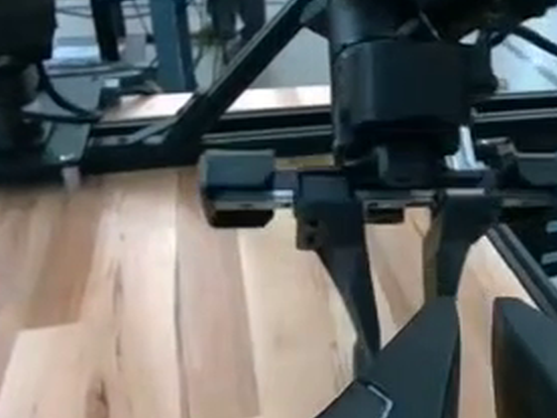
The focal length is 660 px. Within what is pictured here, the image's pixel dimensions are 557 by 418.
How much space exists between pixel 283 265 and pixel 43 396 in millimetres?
166

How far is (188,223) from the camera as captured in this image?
0.53 metres

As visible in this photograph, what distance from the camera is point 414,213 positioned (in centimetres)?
51.9

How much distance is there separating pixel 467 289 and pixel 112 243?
10.19 inches

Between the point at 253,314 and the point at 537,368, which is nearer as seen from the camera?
the point at 537,368

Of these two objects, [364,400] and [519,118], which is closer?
[364,400]

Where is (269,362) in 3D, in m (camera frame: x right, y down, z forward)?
(-0.004, 0.088, 0.386)

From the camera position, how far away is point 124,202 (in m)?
0.56

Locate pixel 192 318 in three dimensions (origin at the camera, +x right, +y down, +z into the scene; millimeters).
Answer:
(-50, 68, 427)

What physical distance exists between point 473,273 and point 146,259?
229mm

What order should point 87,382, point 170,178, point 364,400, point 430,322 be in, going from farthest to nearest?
point 170,178, point 87,382, point 430,322, point 364,400

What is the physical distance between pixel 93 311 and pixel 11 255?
0.10 m

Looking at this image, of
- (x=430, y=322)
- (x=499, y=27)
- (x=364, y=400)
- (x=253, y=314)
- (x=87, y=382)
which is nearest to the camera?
(x=364, y=400)

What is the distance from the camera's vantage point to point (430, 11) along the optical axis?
0.30 m

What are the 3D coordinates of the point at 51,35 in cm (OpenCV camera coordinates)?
(-18.2, -14.4, 59.6)

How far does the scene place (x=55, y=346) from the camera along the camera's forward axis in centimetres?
41.7

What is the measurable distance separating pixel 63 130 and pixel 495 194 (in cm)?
44.4

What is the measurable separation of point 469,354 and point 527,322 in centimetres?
30.5

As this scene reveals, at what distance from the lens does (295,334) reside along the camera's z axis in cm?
40.6

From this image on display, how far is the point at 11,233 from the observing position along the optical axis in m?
0.54

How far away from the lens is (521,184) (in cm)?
29.6

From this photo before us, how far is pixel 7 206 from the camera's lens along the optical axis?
0.57 m

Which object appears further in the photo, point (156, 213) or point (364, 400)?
point (156, 213)
